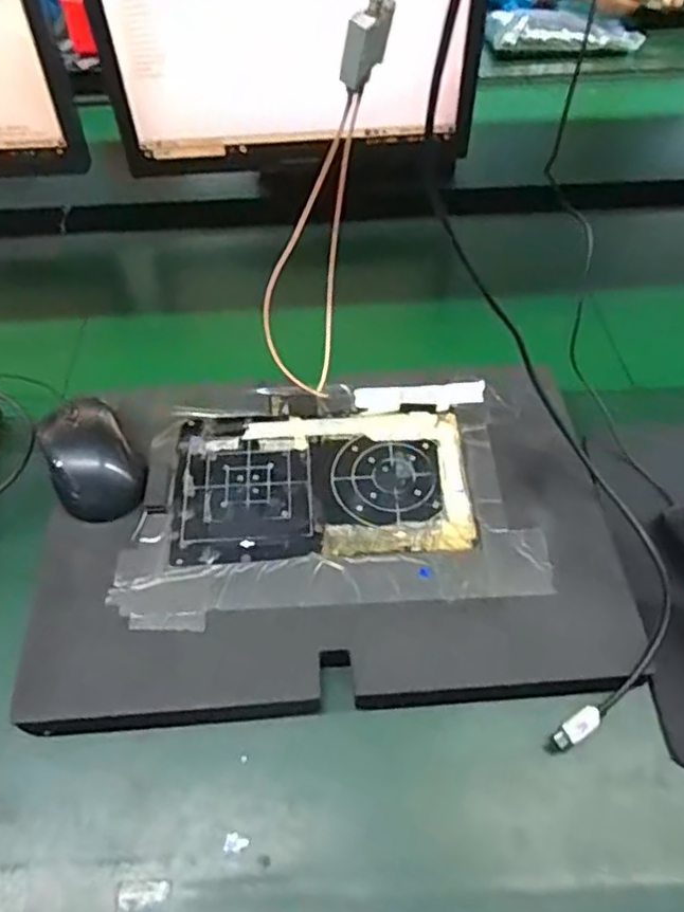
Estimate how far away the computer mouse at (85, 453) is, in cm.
51.0
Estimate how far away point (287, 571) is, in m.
0.478
